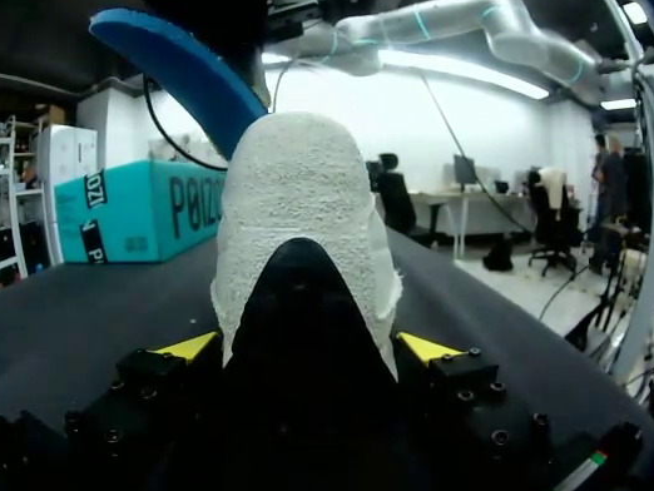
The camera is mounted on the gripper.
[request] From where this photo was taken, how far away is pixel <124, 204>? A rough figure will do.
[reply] 32 cm
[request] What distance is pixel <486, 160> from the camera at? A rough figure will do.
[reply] 323 cm
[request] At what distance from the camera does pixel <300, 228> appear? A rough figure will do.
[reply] 8 cm
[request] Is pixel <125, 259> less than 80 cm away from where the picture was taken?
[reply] yes
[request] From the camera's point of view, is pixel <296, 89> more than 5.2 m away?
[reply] no
